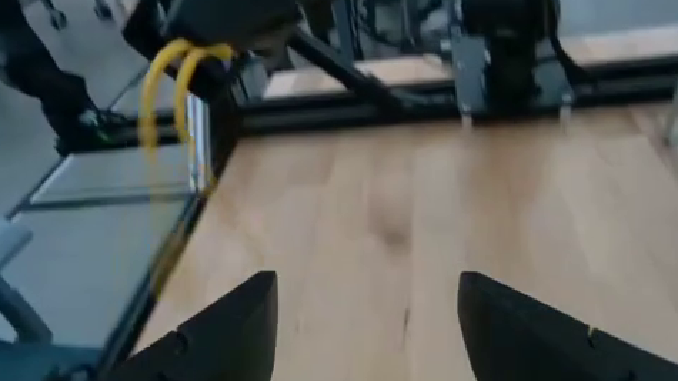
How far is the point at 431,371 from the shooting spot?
1.069 ft

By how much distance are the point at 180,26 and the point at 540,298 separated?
0.329m

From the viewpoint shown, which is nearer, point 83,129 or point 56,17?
point 83,129

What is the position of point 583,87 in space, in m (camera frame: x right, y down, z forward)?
(0.280, -0.118, 0.542)

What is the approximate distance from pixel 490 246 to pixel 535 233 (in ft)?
0.139

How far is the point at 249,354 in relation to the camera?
76 millimetres

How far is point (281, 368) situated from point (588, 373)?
1.039ft

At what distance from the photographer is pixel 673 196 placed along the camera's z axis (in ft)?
1.354

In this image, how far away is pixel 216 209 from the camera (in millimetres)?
523

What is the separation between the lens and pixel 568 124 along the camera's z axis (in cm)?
52.3

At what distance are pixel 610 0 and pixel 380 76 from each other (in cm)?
276.0

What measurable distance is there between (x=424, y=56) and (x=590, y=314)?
1.594ft

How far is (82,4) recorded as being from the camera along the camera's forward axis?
4395 mm

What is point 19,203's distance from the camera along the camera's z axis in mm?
2154

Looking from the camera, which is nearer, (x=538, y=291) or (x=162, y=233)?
(x=538, y=291)

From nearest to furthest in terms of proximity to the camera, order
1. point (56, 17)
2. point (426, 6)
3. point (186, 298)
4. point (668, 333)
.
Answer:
1. point (668, 333)
2. point (186, 298)
3. point (426, 6)
4. point (56, 17)

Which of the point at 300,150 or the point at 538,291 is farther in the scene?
the point at 300,150

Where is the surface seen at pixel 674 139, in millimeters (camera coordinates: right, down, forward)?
(336, -51, 471)

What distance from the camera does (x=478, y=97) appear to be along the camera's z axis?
0.558 metres

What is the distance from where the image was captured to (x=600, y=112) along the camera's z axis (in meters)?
0.531

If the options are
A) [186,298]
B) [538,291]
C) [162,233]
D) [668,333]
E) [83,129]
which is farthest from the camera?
[83,129]

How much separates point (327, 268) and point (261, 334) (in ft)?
1.113

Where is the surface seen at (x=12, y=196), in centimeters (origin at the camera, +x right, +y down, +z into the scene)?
(-159.4, 2.8, 221.5)
